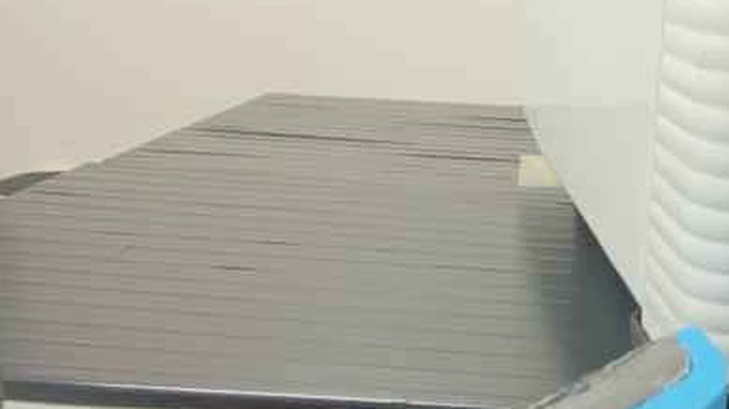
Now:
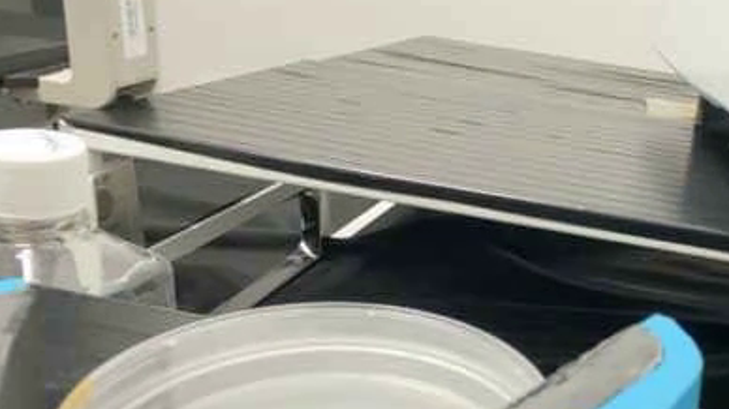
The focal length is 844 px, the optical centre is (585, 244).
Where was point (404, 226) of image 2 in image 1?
hidden
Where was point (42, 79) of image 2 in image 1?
out of view
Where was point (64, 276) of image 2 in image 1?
out of view
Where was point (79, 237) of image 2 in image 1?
out of view
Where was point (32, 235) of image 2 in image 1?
out of view
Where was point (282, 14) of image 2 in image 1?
[122, 74]
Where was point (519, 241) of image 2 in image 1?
hidden
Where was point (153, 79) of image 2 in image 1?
out of view
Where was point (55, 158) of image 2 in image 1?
out of view
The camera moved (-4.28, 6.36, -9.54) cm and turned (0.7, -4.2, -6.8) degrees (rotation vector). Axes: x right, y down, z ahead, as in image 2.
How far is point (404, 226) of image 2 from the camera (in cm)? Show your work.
Same point in image 1: hidden, so can't triangulate
Estimated depth ~ 80.4 cm
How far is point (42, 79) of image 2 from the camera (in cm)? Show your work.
Same point in image 1: out of view, so can't triangulate
Estimated depth ~ 40.7 cm
